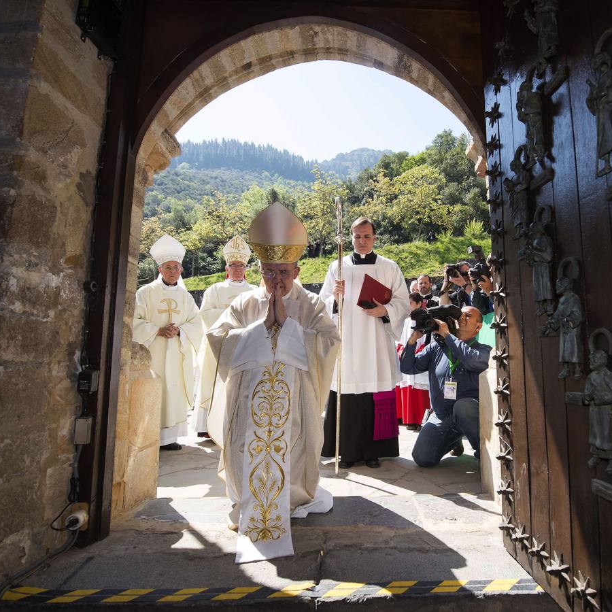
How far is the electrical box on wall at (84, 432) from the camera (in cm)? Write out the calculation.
Edges: (83, 416), (82, 445)
Real size: about 14.4 cm
Size in the image = sqrt((83 - 82)^2 + (445 - 416)^2) = 29 px
Focal length: about 460 px
Depth = focal length * real size / size in the image = 460 * 14.4 / 29 = 228.4 cm
